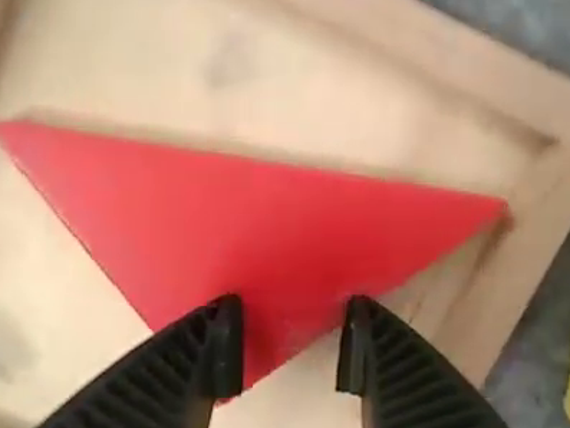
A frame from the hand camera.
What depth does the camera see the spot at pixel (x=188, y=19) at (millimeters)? The camera is 121 millimeters from the spot at pixel (x=188, y=19).
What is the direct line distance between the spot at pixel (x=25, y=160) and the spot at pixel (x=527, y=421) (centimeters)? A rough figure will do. approx 11 centimeters
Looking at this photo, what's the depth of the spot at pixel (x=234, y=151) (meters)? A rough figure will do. Looks like 0.13 meters.
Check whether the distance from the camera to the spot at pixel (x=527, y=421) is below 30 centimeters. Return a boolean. True
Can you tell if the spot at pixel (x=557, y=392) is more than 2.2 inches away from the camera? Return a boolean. True
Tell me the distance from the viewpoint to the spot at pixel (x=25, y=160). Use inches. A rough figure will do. Its depth is about 5 inches.
